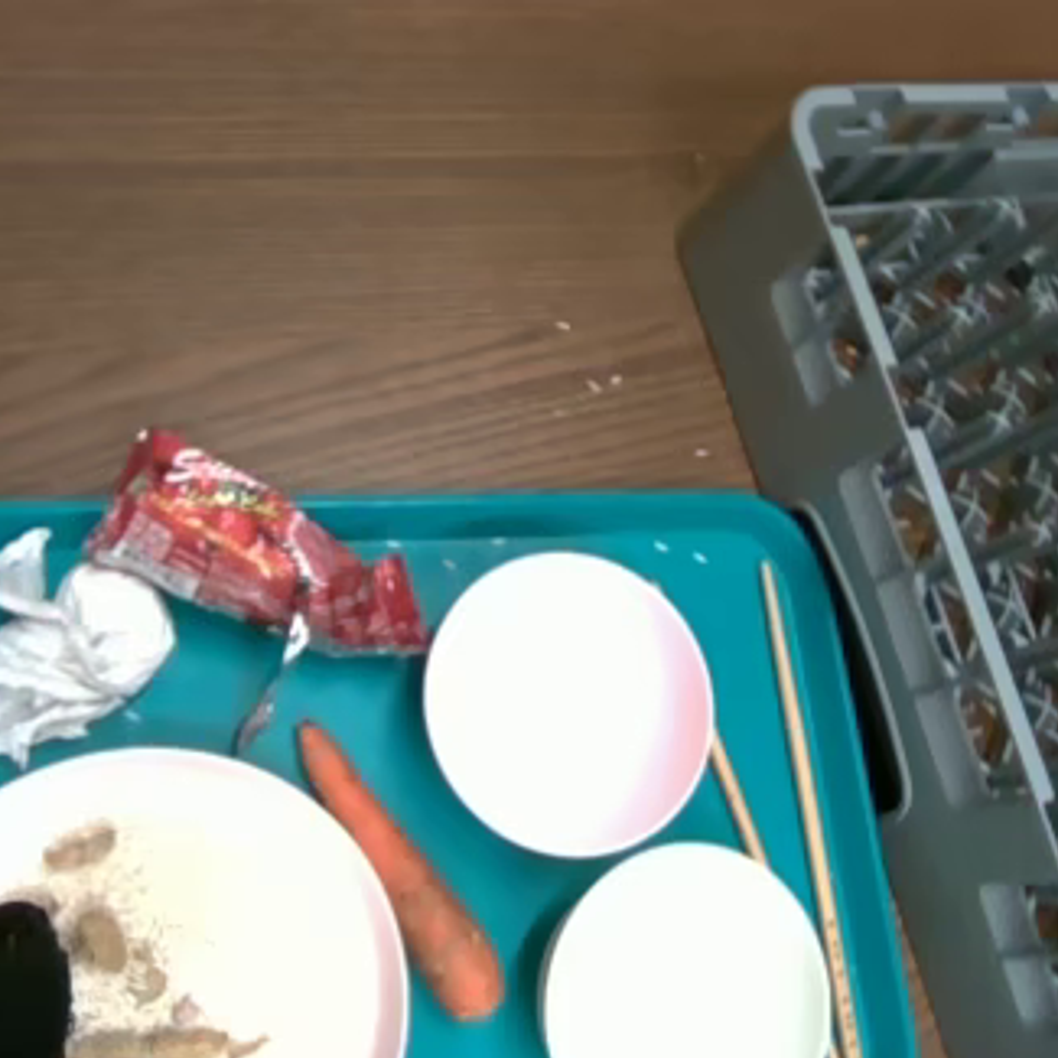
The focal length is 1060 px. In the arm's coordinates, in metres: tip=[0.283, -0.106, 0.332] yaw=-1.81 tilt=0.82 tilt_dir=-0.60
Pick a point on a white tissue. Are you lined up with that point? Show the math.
White tissue: at (73, 652)
Where the gripper would land if it went straight down: (252, 920)
Error right in the image ≈ -0.071 m
Error up in the image ≈ 0.090 m
Image right, in the arm's axes = (cos(yaw), sin(yaw)) = (cos(-1.81), sin(-1.81)) = (-0.237, -0.972)
Image up, in the arm's axes = (-sin(yaw), cos(yaw)) = (0.972, -0.237)
Move = error right * image right + error up * image up = -0.071 * (-0.237, -0.972) + 0.090 * (0.972, -0.237) = (0.104, 0.048) m
Goal = tip + move = (0.283, -0.106) + (0.104, 0.048) = (0.387, -0.058) m
Length of the move = sqrt(0.104^2 + 0.048^2) = 0.115 m
Lined up (within 0.02 m)? 0.115 >= 0.02, so no
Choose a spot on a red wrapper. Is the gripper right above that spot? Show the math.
Red wrapper: at (203, 532)
Where the gripper would land if it went straight down: (252, 920)
Error right in the image ≈ -0.032 m
Error up in the image ≈ 0.140 m
Image right, in the arm's axes = (cos(yaw), sin(yaw)) = (cos(-1.81), sin(-1.81)) = (-0.237, -0.972)
Image up, in the arm's axes = (-sin(yaw), cos(yaw)) = (0.972, -0.237)
Move = error right * image right + error up * image up = -0.032 * (-0.237, -0.972) + 0.140 * (0.972, -0.237) = (0.144, -0.002) m
Goal = tip + move = (0.283, -0.106) + (0.144, -0.002) = (0.427, -0.108) m
Length of the move = sqrt(0.144^2 + (-0.002)^2) = 0.144 m
Lined up (within 0.02 m)? 0.144 >= 0.02, so no
